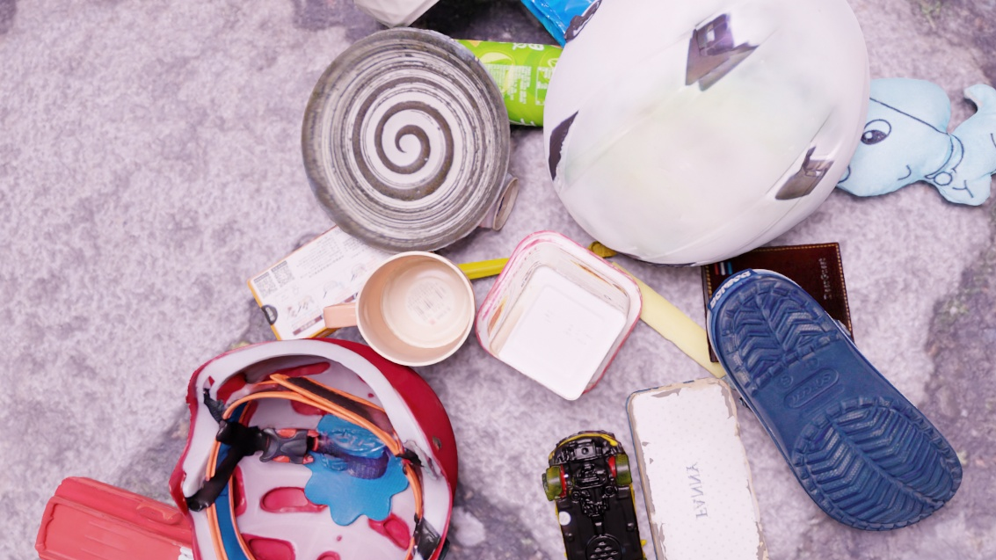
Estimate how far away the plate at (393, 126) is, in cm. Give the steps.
Opposite edges: (406, 28), (406, 250)
Real span across the view ≈ 18.1 cm
Span in the image = 250 − 28 = 222 px
Focal length ≈ 810 px
Distance from the camera = focal length × real span ÷ span in the image = 810 × 18.1 ÷ 222 = 66.0 cm
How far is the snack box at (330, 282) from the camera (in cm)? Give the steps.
Opposite edges: (273, 333), (395, 254)
Real span across the view ≈ 12.7 cm
Span in the image = √((395 − 273)² + (333 − 254)²) = 145 px
Distance from the camera = focal length × real span ÷ span in the image = 810 × 12.7 ÷ 145 = 70.9 cm
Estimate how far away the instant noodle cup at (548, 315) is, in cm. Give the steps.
Opposite edges: (495, 280), (617, 352)
Real span across the view ≈ 11.0 cm
Span in the image = √((617 − 495)² + (352 − 280)²) = 142 px
Distance from the camera = focal length × real span ÷ span in the image = 810 × 11.0 ÷ 142 = 62.7 cm
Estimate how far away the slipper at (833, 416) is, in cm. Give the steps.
Opposite edges: (716, 289), (924, 518)
Real span across the view ≈ 24.2 cm
Span in the image = √((924 − 716)² + (518 − 289)²) = 309 px
Distance from the camera = focal length × real span ÷ span in the image = 810 × 24.2 ÷ 309 = 63.4 cm
